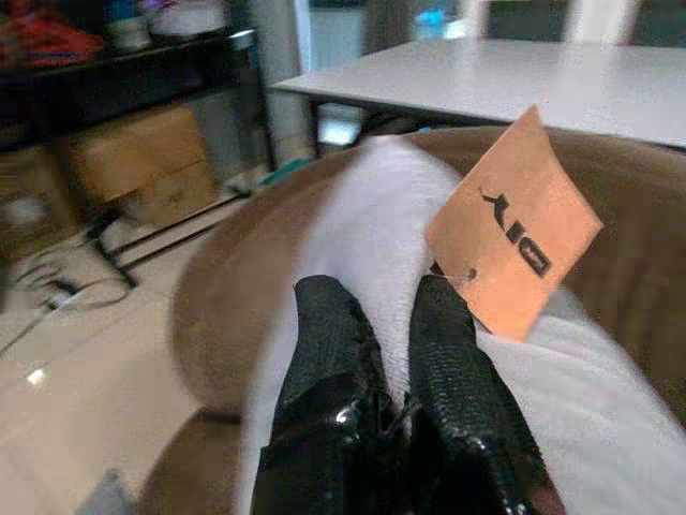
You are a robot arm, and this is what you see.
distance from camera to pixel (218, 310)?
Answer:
0.560 m or so.
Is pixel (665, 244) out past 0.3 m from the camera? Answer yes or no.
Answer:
Yes
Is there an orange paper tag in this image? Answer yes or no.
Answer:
Yes
